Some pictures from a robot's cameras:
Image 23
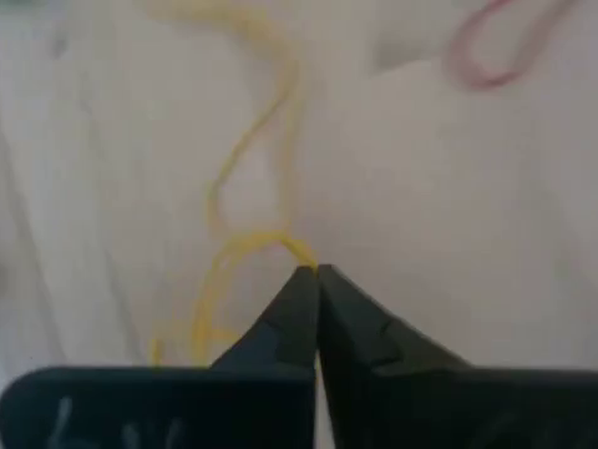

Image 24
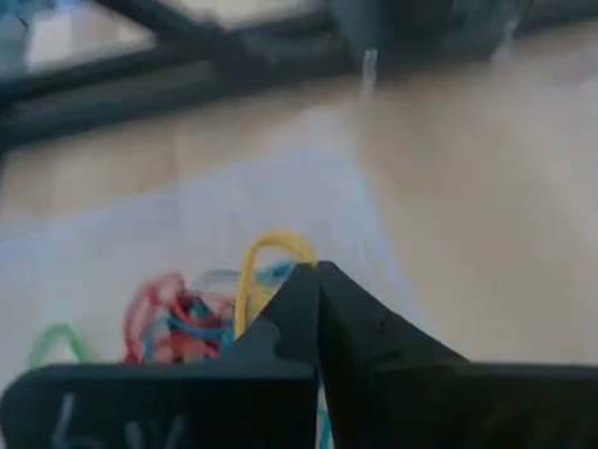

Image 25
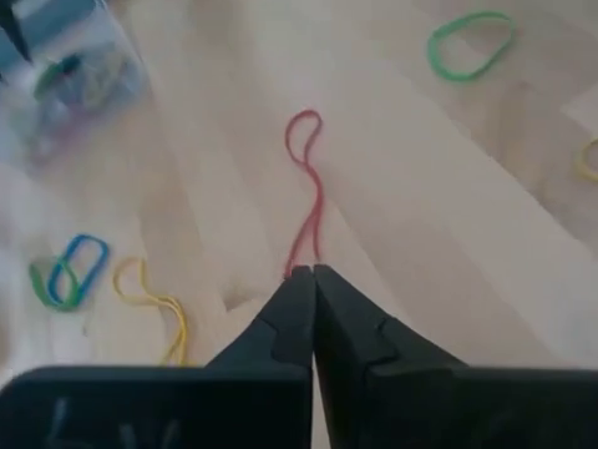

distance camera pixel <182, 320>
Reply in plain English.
It's about 0.263 metres away.
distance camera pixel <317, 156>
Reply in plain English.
It's 0.292 metres away.
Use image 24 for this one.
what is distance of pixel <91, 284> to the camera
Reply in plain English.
Around 0.239 metres.
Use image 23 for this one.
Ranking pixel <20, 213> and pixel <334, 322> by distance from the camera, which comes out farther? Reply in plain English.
My answer is pixel <20, 213>.
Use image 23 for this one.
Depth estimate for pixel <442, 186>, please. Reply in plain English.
Roughly 0.149 metres.
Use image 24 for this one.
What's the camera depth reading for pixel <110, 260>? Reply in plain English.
About 0.247 metres from the camera.
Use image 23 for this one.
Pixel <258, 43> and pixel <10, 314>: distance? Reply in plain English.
Roughly 0.133 metres.
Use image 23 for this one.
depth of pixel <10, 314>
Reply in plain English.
Close to 0.137 metres.
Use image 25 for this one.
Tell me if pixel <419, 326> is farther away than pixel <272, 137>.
No.
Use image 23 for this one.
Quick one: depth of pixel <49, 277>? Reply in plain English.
0.138 metres or so.
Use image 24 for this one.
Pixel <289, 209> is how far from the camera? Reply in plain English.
Approximately 0.262 metres.
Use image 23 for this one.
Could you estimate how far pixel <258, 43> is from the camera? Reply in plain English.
Estimated at 0.147 metres.
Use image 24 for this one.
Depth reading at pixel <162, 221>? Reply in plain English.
It's roughly 0.261 metres from the lens.
